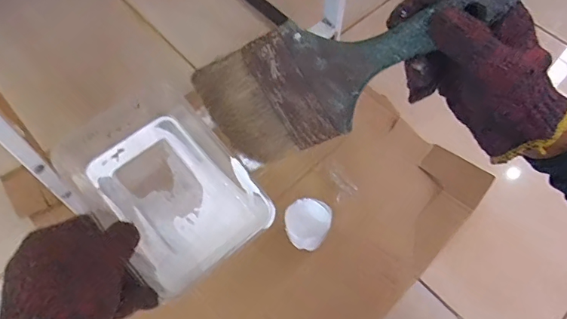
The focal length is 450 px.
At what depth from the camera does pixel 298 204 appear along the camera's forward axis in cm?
65.5

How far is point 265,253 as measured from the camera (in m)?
0.657

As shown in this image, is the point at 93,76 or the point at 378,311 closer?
the point at 378,311

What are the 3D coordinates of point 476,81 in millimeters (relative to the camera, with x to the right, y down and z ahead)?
(129, -52, 289)

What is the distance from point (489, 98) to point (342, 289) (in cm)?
43.1

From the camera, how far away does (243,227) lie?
0.414m

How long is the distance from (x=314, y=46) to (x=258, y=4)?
0.632 meters

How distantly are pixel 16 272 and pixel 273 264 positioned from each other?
39.5 cm

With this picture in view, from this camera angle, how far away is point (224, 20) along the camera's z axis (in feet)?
2.922

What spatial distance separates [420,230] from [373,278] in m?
0.109

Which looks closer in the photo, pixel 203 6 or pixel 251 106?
pixel 251 106

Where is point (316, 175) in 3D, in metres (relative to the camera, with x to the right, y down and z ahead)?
(0.054, 0.025, 0.717)

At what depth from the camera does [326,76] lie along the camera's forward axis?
1.084ft

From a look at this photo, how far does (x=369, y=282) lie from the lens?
2.164ft

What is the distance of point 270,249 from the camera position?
66.1 centimetres

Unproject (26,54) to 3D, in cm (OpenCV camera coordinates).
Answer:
(-48.1, -19.7, 86.2)

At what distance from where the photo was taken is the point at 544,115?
0.288 m

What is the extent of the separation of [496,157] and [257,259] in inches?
16.05

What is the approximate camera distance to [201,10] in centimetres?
90.0

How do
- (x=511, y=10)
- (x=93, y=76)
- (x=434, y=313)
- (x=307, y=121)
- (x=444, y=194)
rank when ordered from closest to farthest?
(x=511, y=10)
(x=307, y=121)
(x=434, y=313)
(x=444, y=194)
(x=93, y=76)

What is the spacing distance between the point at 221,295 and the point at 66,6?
0.675 meters

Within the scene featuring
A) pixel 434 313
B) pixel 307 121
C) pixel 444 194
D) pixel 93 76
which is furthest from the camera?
pixel 93 76

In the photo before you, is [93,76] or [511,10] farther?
[93,76]
